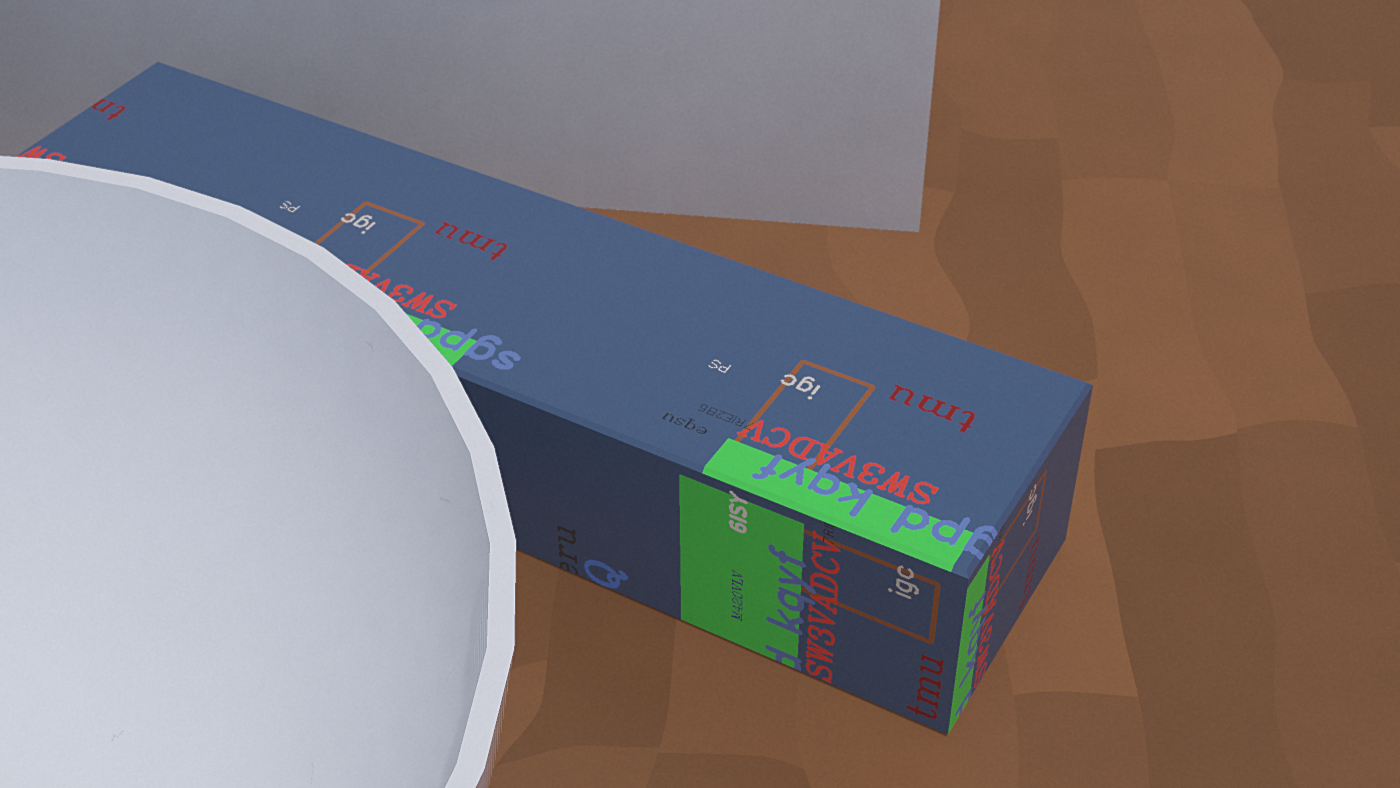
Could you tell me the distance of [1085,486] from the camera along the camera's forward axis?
33.8 cm

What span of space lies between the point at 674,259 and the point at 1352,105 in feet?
0.62

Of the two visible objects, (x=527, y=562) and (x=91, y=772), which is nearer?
(x=91, y=772)

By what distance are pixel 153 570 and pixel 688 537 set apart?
8.3cm

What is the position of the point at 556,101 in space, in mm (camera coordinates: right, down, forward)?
(-29, -59, 386)

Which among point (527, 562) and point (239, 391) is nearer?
point (239, 391)

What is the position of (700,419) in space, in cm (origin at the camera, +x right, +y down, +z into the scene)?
(0.0, 0.4, 29.6)

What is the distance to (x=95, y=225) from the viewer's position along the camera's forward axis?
0.917 ft

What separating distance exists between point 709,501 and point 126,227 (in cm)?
9.6

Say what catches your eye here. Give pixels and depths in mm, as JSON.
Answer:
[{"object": "box", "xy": [672, 399], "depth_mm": 300}]

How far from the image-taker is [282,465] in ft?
0.91

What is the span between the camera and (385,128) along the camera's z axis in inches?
15.56

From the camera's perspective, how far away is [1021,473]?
0.942 ft

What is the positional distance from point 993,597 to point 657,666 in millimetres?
56

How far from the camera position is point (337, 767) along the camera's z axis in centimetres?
26.2

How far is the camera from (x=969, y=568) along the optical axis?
10.73 inches

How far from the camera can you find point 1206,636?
0.31 m

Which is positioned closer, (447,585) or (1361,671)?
(447,585)
